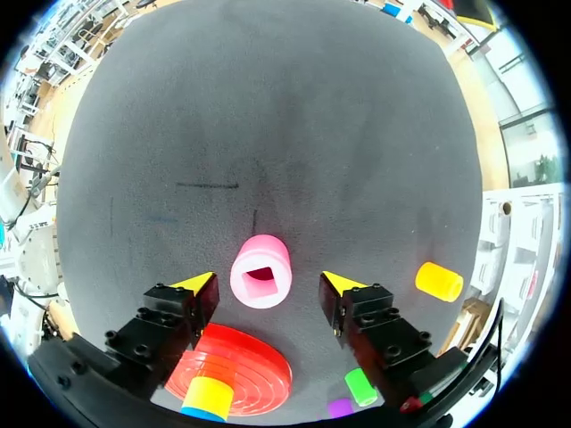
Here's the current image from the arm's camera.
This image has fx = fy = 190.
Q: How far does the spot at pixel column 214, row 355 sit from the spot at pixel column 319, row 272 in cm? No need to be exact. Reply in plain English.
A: approx 12 cm
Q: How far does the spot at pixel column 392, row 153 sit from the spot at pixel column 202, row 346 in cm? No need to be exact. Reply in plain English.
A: approx 25 cm
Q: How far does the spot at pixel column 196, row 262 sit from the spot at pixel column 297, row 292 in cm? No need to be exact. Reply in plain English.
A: approx 9 cm
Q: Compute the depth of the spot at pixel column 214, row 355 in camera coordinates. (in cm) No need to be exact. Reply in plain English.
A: It's about 13 cm away.
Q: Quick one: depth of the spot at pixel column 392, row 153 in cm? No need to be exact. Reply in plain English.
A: 15 cm.
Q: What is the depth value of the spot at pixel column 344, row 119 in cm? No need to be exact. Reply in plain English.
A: 15 cm, roughly.
